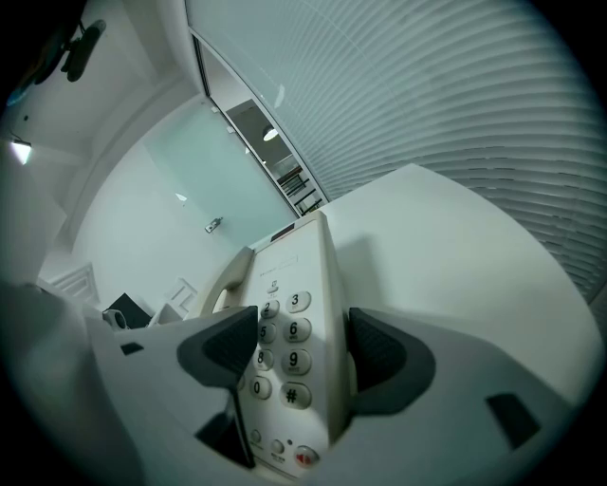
* **camera range to pixel x=270, y=232:** 154.3 centimetres
* **camera range to pixel x=237, y=183:** 132.6 centimetres
* **camera range to pixel x=320, y=350:** 6.4 centimetres
* **camera range to pixel x=402, y=197:** 20.1 centimetres
